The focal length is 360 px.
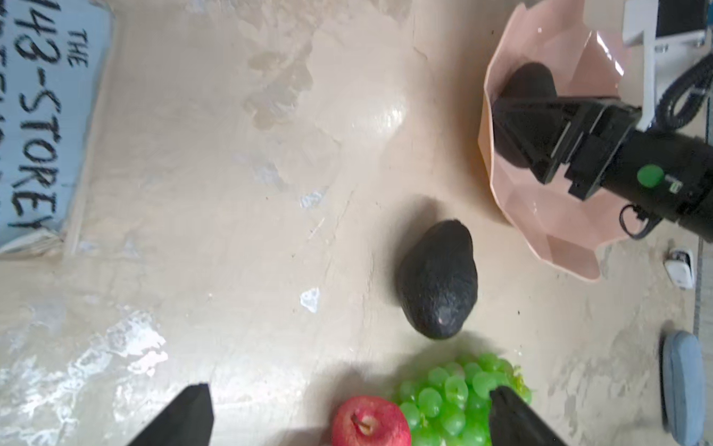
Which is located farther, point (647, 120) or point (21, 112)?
point (647, 120)

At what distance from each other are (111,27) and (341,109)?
0.501ft

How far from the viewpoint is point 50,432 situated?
195mm

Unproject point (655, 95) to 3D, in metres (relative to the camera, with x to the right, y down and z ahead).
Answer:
(0.228, -0.092, 0.275)

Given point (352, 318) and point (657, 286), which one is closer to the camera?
point (352, 318)

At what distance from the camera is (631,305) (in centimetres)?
52.2

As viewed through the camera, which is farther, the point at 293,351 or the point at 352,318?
the point at 352,318

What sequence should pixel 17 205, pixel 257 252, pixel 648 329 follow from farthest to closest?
pixel 648 329
pixel 257 252
pixel 17 205

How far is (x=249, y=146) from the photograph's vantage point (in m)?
0.243

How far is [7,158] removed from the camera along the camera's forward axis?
6.25 inches

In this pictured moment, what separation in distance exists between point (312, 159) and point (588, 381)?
0.446 metres

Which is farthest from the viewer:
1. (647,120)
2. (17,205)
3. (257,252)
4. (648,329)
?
(648,329)

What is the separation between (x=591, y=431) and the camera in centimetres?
47.5

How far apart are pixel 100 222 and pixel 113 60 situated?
0.088m

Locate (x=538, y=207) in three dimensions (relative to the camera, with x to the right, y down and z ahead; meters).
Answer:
(0.191, -0.016, 0.381)

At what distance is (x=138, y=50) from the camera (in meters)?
0.207

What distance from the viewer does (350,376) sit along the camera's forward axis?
0.952ft

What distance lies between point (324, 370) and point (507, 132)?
243 millimetres

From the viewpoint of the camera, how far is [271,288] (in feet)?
0.834

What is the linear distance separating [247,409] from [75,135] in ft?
0.617

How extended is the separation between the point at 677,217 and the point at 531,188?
0.439ft

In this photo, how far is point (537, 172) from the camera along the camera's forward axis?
29.9 centimetres

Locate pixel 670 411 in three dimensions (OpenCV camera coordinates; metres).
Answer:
(0.469, 0.262, 0.564)
